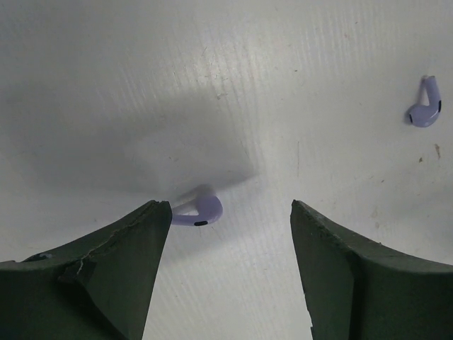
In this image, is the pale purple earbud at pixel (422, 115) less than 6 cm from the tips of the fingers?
no
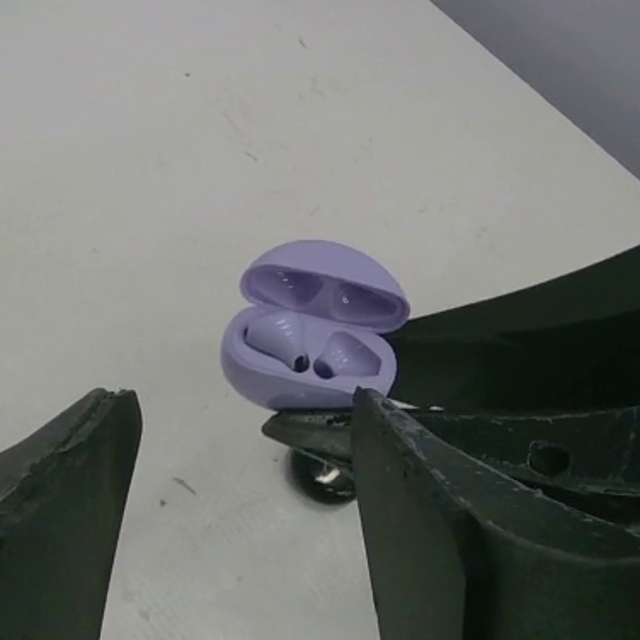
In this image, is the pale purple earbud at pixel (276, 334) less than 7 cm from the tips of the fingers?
yes
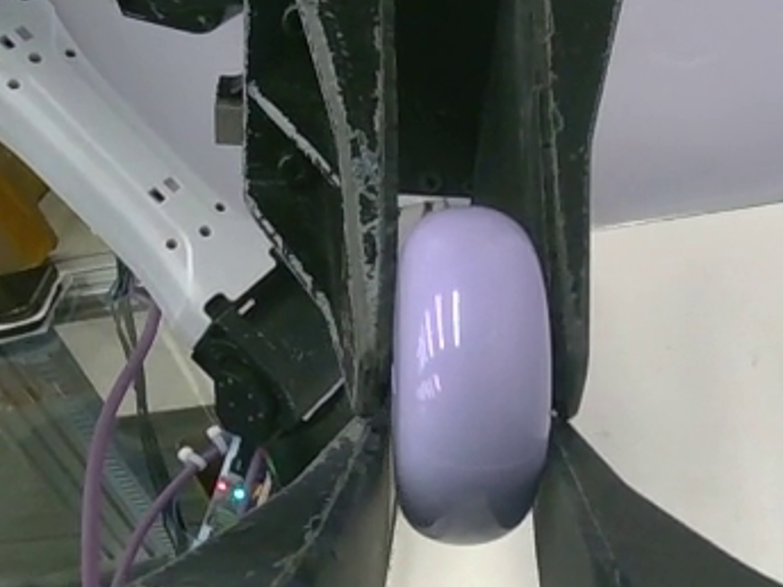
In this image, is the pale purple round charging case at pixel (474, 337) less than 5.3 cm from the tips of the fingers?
yes
